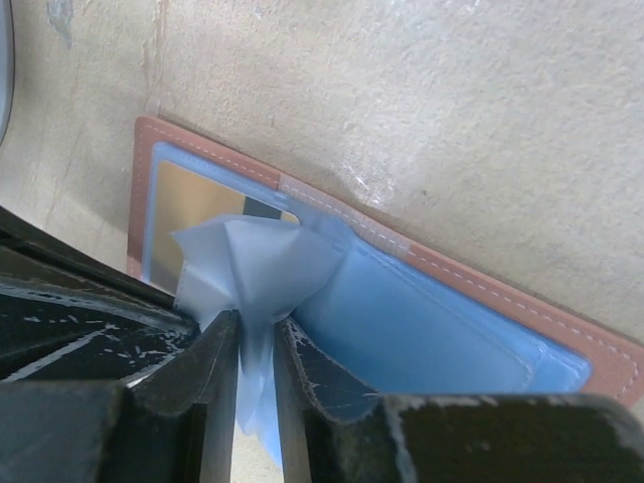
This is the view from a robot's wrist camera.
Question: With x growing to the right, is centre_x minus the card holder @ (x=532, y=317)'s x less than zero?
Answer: Yes

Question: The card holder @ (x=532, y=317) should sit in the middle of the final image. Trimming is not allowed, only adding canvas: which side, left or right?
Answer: Right

